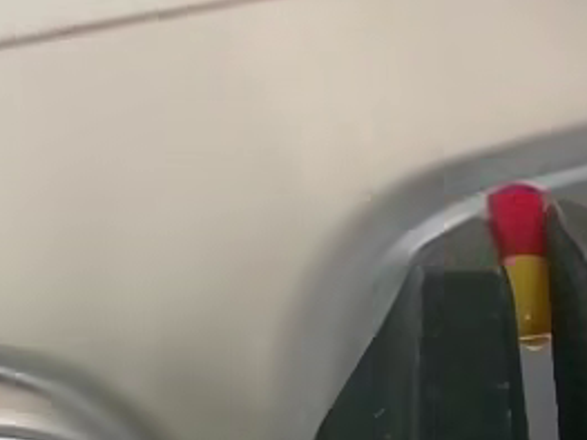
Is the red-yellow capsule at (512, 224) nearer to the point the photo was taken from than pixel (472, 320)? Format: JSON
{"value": false}
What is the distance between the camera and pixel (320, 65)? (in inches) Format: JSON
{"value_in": 8.4}
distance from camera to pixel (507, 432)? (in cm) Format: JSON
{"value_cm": 6.1}
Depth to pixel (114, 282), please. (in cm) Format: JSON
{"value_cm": 17.8}
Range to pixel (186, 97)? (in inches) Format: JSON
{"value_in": 8.3}
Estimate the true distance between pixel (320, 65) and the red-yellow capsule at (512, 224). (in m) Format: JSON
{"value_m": 0.123}
